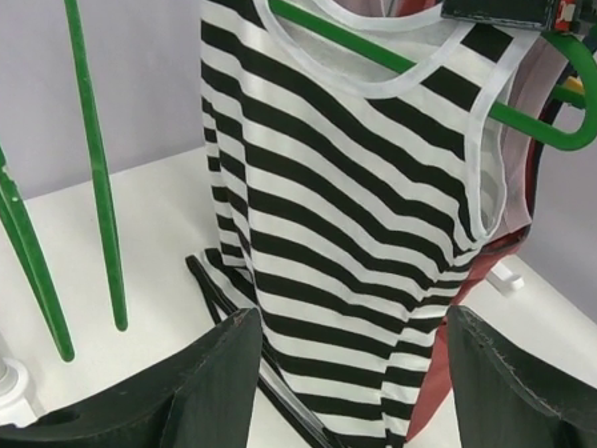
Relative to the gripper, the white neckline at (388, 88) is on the right.
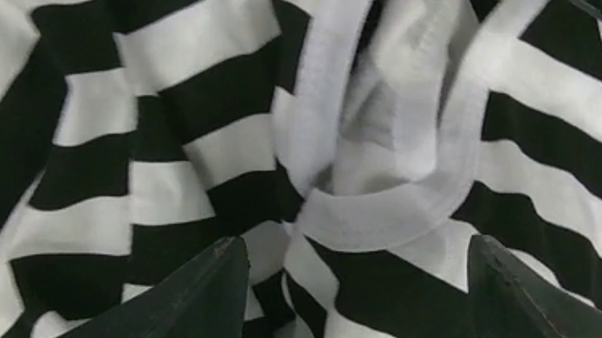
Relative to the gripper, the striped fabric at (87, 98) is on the left.
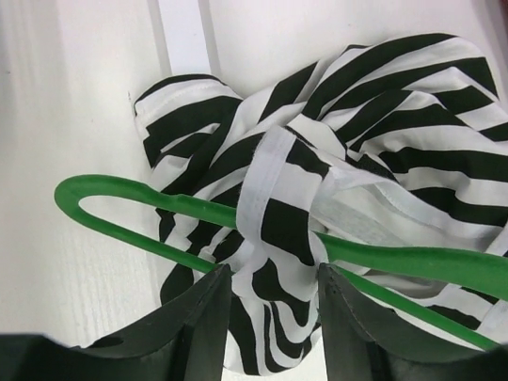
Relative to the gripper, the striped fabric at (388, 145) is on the right.
